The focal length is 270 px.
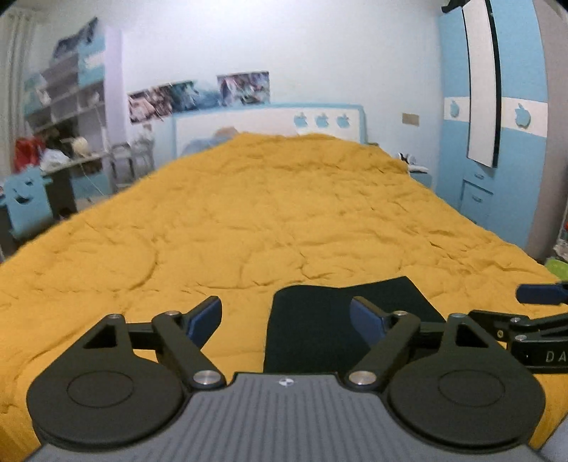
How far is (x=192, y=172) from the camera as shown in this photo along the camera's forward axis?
4.174 ft

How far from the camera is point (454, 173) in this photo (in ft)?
6.081

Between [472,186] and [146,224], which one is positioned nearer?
[146,224]

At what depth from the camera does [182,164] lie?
4.380ft

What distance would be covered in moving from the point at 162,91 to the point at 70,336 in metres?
2.135

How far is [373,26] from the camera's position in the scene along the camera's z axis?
1569mm

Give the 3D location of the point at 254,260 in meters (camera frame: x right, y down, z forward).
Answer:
(-0.066, 0.052, 0.571)

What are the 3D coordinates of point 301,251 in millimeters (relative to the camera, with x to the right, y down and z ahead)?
(39, 35, 602)

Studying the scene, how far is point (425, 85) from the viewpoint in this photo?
177.1cm

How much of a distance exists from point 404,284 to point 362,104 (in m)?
1.923

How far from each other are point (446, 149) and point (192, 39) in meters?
2.335

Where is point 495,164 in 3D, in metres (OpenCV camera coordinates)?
(1.432, -0.488, 1.321)

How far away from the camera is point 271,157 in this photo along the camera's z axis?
148.3cm

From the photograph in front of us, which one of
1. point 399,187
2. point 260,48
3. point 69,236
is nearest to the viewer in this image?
point 69,236

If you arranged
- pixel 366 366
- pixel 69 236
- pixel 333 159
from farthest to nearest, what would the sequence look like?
pixel 333 159 → pixel 69 236 → pixel 366 366

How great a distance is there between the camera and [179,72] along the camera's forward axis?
1.732 meters

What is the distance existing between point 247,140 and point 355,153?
2.225 feet

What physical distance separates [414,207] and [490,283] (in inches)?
20.16

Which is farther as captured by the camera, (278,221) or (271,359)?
(278,221)

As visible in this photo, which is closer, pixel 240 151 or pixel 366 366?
pixel 366 366

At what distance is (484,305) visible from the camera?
328 millimetres

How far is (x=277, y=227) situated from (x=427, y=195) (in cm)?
71.2

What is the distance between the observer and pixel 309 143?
1.584 metres
